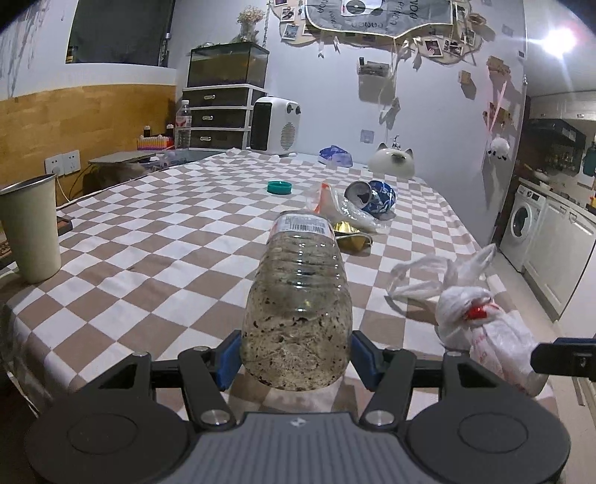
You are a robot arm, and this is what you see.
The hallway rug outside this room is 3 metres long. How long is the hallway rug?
The hallway rug is 3 metres long.
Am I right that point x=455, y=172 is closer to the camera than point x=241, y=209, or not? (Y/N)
N
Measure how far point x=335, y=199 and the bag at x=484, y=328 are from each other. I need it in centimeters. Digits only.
27.1
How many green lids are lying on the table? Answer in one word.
One
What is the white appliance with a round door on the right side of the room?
It is a washing machine.
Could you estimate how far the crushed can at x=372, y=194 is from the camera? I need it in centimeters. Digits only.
45.4
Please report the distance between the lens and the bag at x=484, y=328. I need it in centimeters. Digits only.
17.7
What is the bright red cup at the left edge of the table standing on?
The cup at the left edge is beige, not bright red, and it stands on the checked tablecloth.
